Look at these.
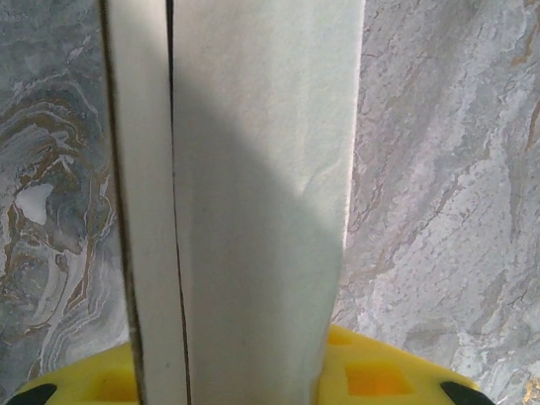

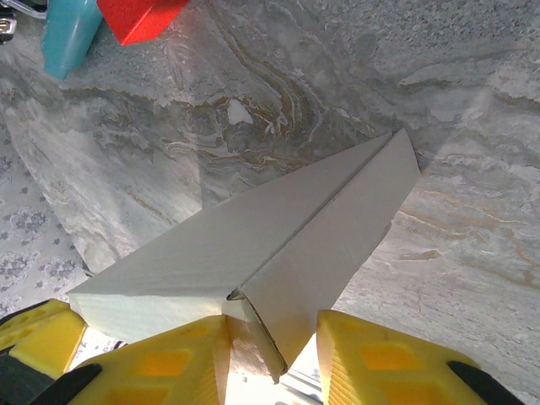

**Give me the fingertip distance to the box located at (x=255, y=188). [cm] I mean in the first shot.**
Something like 5.0 cm.

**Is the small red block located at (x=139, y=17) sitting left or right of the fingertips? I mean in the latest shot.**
Going by the photo, left.

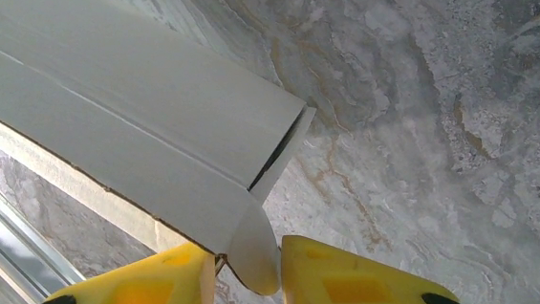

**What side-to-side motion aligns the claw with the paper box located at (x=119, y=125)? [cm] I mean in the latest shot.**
About 3.7 cm left, I think.

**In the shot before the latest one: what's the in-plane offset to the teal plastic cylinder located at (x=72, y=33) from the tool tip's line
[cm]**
Just 15.1 cm left and 8.2 cm up.

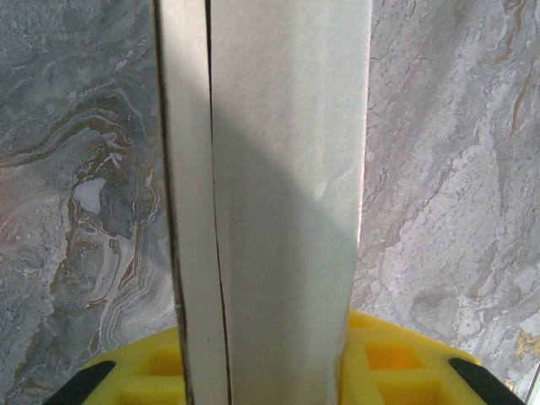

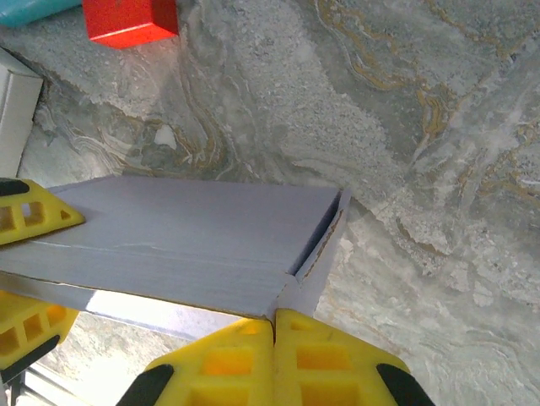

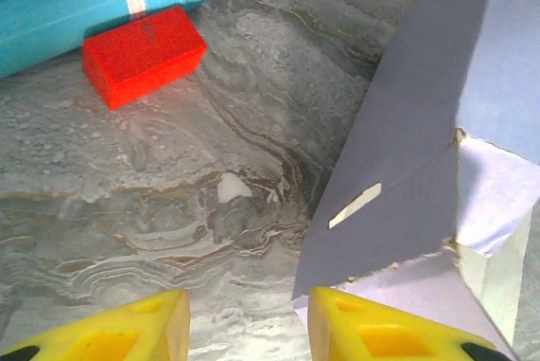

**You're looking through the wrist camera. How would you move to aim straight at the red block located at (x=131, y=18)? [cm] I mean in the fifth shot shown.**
9.7 cm left and 9.1 cm up in the gripper frame.

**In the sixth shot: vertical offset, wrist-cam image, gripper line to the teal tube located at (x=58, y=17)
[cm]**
Just 6.1 cm up.

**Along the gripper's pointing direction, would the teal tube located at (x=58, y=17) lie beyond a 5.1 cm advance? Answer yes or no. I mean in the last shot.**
Yes.

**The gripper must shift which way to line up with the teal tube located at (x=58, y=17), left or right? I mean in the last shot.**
Left, that's it.

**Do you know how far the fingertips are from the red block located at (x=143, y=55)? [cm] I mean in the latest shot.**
About 14.6 cm from the red block located at (x=143, y=55).

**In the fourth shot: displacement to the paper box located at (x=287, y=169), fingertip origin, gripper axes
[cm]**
0.1 cm right, 5.2 cm up and 1.4 cm back.

